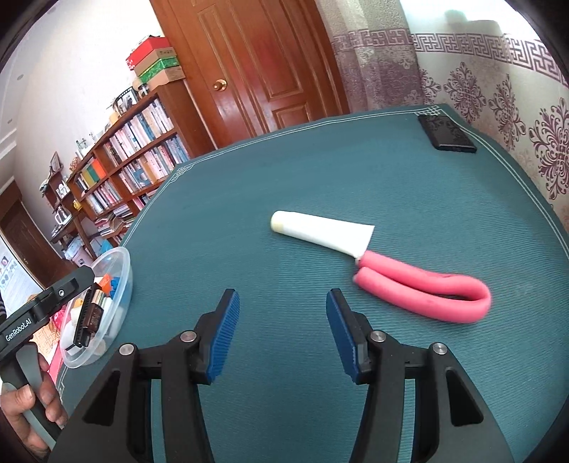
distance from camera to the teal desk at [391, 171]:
247 millimeters
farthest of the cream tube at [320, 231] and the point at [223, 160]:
The point at [223, 160]
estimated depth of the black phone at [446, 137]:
248 millimeters
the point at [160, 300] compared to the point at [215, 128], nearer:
The point at [160, 300]
